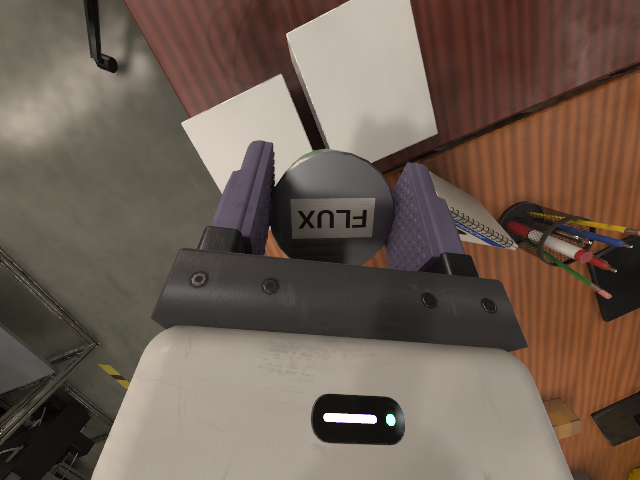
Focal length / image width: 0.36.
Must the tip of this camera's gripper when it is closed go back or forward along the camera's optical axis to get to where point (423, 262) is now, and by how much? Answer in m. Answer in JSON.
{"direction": "back", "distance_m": 0.037}

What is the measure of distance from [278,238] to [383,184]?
2.23 inches

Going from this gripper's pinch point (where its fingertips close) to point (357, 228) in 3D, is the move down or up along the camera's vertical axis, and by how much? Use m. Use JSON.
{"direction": "down", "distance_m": 0.024}

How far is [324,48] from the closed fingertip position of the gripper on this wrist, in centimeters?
22.3

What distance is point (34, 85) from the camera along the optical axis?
0.95 meters

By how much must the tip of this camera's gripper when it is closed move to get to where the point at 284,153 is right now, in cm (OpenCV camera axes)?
(-5.1, -7.7, 17.5)

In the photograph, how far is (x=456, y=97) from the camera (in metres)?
0.38

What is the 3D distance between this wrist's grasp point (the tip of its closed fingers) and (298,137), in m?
0.20

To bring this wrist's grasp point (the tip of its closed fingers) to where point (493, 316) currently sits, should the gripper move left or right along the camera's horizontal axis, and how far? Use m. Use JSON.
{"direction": "right", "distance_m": 0.040}

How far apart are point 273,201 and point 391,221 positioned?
2.29 inches

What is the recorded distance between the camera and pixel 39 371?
123.4cm

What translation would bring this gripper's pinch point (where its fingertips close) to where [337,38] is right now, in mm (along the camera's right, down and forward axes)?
(11, -184, 134)

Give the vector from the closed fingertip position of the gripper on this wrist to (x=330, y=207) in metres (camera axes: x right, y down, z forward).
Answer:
(-0.003, 0.014, -0.011)

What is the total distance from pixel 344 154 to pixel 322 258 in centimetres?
5.2

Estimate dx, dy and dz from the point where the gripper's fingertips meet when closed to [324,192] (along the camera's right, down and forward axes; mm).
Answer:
(-5, 8, -13)

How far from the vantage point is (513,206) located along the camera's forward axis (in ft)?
1.45

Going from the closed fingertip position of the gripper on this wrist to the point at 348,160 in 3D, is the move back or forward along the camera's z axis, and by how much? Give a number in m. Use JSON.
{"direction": "back", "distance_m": 0.018}

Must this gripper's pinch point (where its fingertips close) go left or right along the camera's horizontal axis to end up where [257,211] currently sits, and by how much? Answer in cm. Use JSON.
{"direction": "left", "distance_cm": 3.0}

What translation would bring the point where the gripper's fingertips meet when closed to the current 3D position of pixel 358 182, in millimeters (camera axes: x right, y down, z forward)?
(10, 3, -14)

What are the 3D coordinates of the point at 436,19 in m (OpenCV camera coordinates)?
(0.161, -0.304, 0.339)
